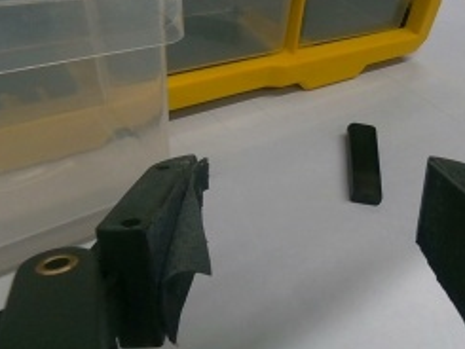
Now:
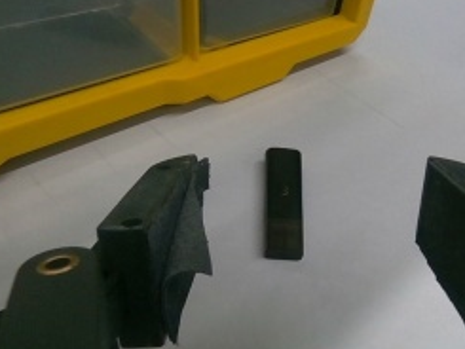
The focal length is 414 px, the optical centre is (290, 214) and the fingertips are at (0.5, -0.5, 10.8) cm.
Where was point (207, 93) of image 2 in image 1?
[299, 81]
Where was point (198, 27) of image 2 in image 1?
[300, 26]
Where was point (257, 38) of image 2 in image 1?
[339, 41]
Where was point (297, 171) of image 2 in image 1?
[373, 142]
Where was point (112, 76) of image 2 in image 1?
[230, 60]
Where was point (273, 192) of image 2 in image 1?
[355, 155]
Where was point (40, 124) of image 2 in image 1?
[179, 89]
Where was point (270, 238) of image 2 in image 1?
[355, 186]
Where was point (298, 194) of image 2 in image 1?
[376, 158]
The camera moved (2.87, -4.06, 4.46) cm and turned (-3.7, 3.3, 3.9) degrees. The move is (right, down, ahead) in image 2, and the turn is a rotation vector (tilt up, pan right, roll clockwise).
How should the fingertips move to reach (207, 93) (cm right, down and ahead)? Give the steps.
Same point in image 1: (299, 81)
Lens distortion: small
Without the rotation = (299, 81) rotated by (3.7, -3.3, -3.9) degrees = (265, 51)
Parallax in x = 265 - 207 = 58 px
Pixels from centre = 265 - 290 = -25 px
Depth = (focal length * move right - pixels from centre * move ahead) / parallax = (414 * 2.87 - (-25) * 4.46) / 58 = (1188.18 - (-111.5)) / 58 = 1299.68 / 58 = 22.4 cm
Right of the camera = (x - centre x) * depth / focal length = (207 - 290) * 22.4 / 414 = -4.5 cm
Down from the camera = (y - centre y) * depth / focal length = (93 - 214) * 22.4 / 414 = -6.5 cm
Offset = (right, down, depth) - fingertips = (-4.5, -6.5, 22.4) - (0.5, -0.5, 10.8) = (-5.0, -6.0, 11.6) cm
Is that point where the fingertips would close? no
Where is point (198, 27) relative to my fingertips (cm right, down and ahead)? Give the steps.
Same point in image 1: (300, 26)
Lens distortion: small
Without the rotation = (300, 26) rotated by (3.7, -3.3, -3.9) degrees = (262, -7)
Parallax in x = 262 - 198 = 64 px
Pixels from centre = 262 - 290 = -28 px
Depth = (focal length * move right - pixels from centre * move ahead) / parallax = (414 * 2.87 - (-28) * 4.46) / 64 = (1188.18 - (-124.88)) / 64 = 1313.06 / 64 = 20.5 cm
Right of the camera = (x - centre x) * depth / focal length = (198 - 290) * 20.5 / 414 = -4.6 cm
Down from the camera = (y - centre y) * depth / focal length = (27 - 214) * 20.5 / 414 = -9.3 cm
Offset = (right, down, depth) - fingertips = (-4.6, -9.3, 20.5) - (0.5, -0.5, 10.8) = (-5.1, -8.8, 9.7) cm
Is that point where the fingertips would close? no
